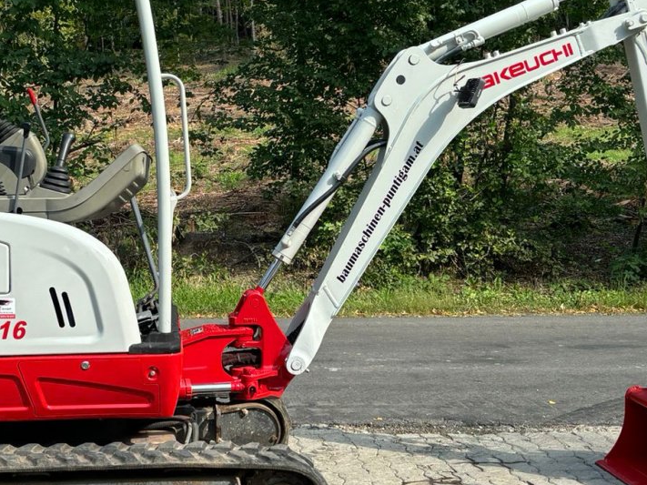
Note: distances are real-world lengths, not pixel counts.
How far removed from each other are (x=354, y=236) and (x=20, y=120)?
8866 mm

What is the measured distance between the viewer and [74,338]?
478 cm

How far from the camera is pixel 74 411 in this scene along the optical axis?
4886 mm

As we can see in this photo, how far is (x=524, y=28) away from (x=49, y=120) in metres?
5.78

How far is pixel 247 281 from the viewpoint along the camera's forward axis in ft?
43.6

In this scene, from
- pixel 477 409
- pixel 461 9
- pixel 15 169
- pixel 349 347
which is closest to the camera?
pixel 15 169

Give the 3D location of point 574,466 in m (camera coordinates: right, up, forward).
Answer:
(1.42, -1.29, 6.60)

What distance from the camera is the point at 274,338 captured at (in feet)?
19.5

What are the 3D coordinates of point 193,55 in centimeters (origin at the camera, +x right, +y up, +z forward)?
(-168, 241, 1425)

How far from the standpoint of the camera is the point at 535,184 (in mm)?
14714

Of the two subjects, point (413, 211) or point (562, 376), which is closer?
point (562, 376)

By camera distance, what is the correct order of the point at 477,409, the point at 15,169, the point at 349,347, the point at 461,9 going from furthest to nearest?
the point at 461,9 → the point at 349,347 → the point at 477,409 → the point at 15,169

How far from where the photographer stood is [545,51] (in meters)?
5.75

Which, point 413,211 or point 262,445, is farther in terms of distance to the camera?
point 413,211

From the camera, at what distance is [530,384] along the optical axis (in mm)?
8597

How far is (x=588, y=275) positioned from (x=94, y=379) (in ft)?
35.3

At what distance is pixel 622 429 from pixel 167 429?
8.99ft

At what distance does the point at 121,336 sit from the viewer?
483cm

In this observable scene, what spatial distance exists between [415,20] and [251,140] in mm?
4676

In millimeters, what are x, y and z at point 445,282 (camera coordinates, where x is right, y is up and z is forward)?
(1440, -484, 13658)

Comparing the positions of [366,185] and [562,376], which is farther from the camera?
[562,376]

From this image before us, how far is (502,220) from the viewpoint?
1455cm

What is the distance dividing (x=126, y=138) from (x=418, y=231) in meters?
3.87
